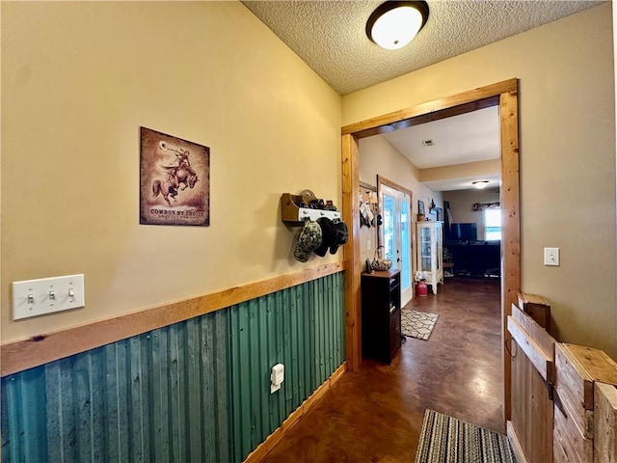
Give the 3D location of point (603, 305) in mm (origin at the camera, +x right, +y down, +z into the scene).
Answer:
(1754, 438, 1481)

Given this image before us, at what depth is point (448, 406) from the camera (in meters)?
2.02

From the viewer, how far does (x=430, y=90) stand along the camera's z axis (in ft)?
6.77

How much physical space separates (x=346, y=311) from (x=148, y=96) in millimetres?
2282

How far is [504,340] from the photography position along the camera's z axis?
180 cm

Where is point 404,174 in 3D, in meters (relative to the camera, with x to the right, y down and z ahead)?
(1.85, -1.11, 4.81)

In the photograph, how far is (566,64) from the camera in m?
1.59

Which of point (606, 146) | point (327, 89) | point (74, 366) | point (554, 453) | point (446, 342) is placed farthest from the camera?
point (446, 342)

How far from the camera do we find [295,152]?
6.41 feet

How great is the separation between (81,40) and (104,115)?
0.84ft

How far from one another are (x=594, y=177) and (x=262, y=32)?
7.42 feet

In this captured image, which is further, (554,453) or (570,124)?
(570,124)

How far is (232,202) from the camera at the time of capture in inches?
56.6

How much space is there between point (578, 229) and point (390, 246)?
2638 millimetres

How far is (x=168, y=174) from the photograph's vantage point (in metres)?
1.14

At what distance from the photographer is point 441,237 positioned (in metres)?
6.46

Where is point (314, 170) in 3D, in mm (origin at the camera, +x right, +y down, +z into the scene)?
(54, -532, 2170)

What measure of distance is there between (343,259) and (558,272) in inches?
61.0

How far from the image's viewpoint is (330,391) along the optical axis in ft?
7.34

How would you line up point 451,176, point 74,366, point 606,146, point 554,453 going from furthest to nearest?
point 451,176 > point 606,146 > point 554,453 > point 74,366

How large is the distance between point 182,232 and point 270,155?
2.67 feet

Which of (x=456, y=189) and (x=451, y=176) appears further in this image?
(x=456, y=189)
